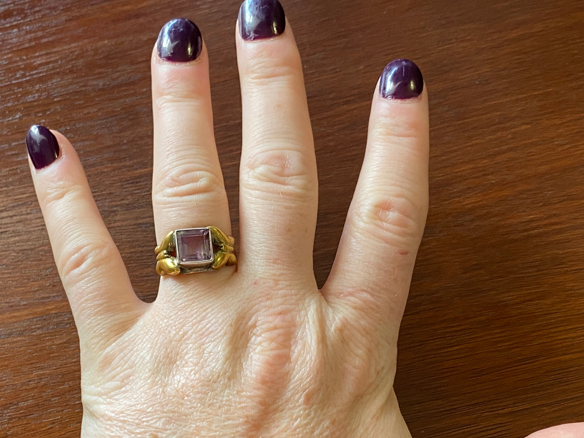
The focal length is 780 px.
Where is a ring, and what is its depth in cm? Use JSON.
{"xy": [194, 251], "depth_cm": 20.7}
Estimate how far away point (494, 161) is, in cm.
23.6
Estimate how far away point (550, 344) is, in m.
0.232
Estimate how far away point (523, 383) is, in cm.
23.2
